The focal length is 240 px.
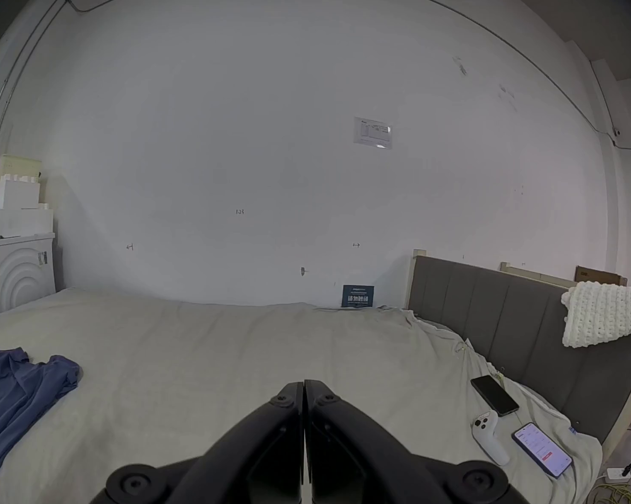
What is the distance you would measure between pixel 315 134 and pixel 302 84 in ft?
1.073

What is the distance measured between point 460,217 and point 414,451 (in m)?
1.397

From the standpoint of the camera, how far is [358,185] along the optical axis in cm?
124.8

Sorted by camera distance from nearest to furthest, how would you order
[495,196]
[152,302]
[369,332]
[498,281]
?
1. [498,281]
2. [369,332]
3. [152,302]
4. [495,196]

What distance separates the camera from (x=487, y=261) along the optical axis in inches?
55.40

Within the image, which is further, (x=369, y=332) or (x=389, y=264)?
(x=389, y=264)

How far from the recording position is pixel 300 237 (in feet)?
4.015

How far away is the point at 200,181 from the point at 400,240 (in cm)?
111.3

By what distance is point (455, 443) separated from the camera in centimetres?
31.6

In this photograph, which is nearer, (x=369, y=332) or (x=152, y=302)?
(x=369, y=332)

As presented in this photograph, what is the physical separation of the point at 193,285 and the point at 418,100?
1703mm

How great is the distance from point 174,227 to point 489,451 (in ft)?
4.797

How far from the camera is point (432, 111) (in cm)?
127.1

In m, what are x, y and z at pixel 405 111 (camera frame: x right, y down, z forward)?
(0.536, -0.854, 1.249)

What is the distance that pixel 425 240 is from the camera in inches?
52.10

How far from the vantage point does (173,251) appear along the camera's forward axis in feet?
3.713

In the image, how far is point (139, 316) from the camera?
78.5cm

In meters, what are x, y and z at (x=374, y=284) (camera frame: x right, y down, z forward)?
(0.326, 0.176, 1.296)

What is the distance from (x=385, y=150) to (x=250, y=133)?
2.393ft

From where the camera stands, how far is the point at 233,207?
3.829 ft

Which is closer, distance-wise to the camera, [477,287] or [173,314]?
[477,287]

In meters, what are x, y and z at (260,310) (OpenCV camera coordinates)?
(-0.252, 0.264, 1.055)

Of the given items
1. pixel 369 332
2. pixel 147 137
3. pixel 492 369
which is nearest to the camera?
pixel 492 369
